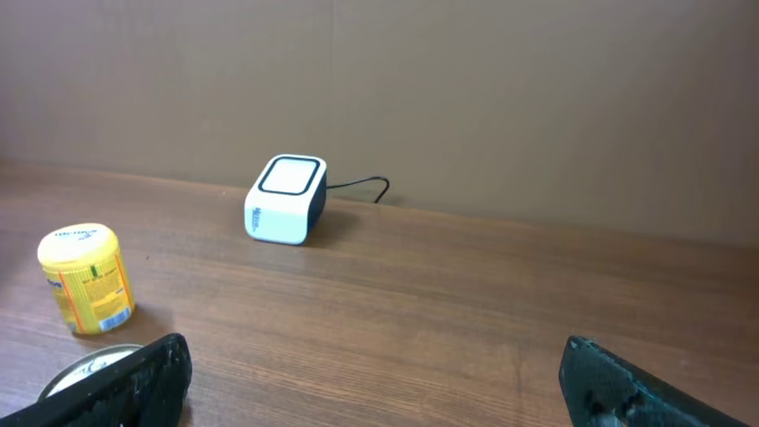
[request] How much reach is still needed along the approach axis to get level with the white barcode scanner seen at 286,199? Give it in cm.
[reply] 39.5 centimeters.
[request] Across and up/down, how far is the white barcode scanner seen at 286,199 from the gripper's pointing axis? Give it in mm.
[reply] Left: 120 millimeters and down: 124 millimeters.
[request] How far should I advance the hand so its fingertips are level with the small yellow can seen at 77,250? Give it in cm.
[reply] 20.9 centimeters.
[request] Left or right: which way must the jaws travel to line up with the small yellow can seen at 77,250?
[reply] Left.
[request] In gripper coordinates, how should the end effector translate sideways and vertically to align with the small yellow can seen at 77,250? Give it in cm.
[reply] Left: 25.7 centimeters and down: 9.5 centimeters.
